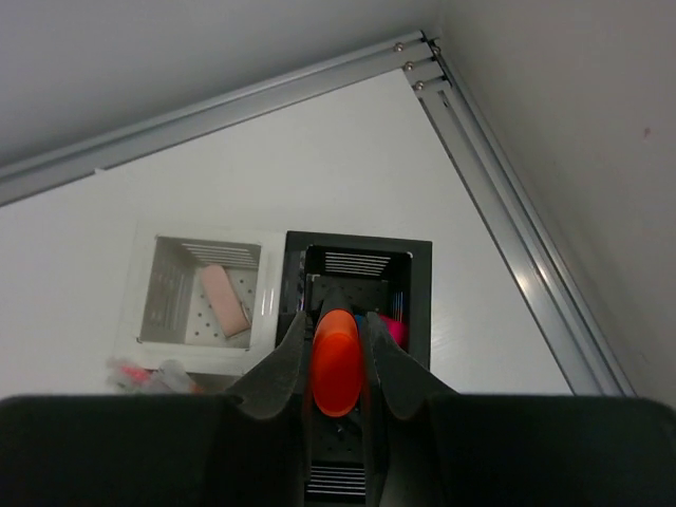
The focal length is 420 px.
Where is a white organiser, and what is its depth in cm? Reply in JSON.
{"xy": [167, 322], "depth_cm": 32.5}
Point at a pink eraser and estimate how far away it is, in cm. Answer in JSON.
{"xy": [219, 290], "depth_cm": 35.2}
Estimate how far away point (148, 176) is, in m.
0.436
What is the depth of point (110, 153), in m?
0.453
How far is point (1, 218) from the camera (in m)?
0.416
